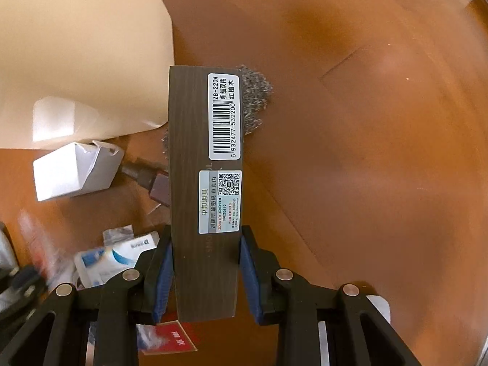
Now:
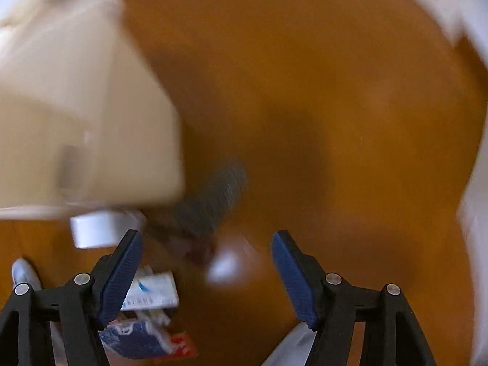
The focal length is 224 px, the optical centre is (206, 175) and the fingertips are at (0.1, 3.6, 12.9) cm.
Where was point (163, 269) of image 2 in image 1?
[147, 228]
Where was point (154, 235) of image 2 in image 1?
[133, 176]
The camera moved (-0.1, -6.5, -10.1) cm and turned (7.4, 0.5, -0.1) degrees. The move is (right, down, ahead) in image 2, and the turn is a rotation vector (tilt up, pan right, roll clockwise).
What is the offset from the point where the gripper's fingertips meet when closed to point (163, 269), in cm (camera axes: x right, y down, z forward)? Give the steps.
Same point in image 1: (147, 228)
Lens distortion: too large to triangulate
Depth by eye ≈ 35.5 cm
Right of the camera ≈ -7.4 cm
Down from the camera ≈ 16.1 cm
Offset = (right, down, depth) - fingertips = (-7.4, 16.1, 35.5) - (0.1, 3.6, 12.9) = (-7.5, 12.5, 22.6) cm
If I closed now, would that point be between the fingertips? no
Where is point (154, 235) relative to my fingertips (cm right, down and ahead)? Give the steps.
Same point in image 1: (133, 176)
Lens distortion: too large to triangulate
Depth by eye ≈ 36.5 cm
Right of the camera ≈ -9.1 cm
Down from the camera ≈ 10.2 cm
Offset = (right, down, depth) - fingertips = (-9.1, 10.2, 36.5) - (0.1, 3.6, 12.9) = (-9.2, 6.6, 23.6) cm
If I closed now, would that point be between the fingertips? no
